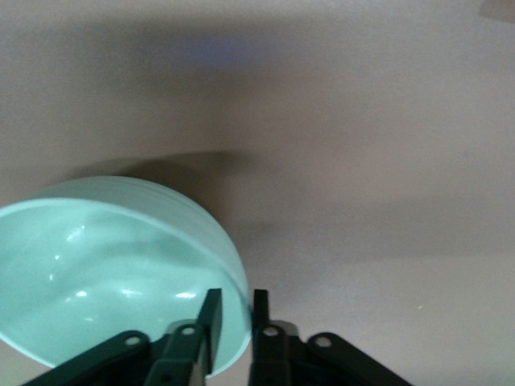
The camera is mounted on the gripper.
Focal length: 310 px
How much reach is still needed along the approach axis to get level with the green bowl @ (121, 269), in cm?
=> That'd be 2.6 centimeters.
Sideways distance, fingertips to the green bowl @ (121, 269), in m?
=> Approximately 0.073 meters left.
